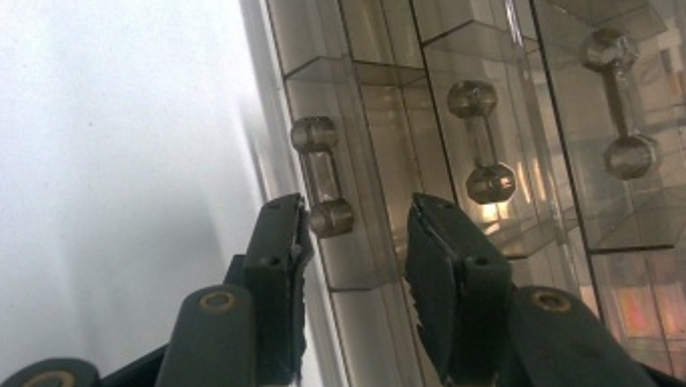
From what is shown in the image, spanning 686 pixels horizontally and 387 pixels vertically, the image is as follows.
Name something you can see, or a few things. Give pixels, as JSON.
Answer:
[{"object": "box", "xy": [538, 57]}]

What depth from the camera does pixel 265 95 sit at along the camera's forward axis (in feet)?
0.47

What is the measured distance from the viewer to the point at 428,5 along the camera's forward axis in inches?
5.61

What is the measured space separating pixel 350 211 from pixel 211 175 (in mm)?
42

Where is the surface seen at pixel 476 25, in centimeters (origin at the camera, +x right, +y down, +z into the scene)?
(4.0, -5.0, 13.4)

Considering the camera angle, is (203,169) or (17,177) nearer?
(17,177)

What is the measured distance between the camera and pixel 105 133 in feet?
0.35

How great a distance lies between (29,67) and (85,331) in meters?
0.06

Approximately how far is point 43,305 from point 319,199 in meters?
0.08

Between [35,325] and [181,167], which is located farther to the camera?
[181,167]

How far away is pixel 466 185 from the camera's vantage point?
0.12 meters

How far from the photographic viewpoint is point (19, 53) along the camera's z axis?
0.314ft

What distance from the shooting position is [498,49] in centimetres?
13.1

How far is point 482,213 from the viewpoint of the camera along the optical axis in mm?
118

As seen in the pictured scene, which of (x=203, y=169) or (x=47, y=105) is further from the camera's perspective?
(x=203, y=169)

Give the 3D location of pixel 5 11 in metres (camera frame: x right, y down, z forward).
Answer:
(-0.076, -0.041, 0.095)

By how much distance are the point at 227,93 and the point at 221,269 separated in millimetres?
54

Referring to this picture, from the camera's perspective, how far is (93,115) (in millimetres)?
105
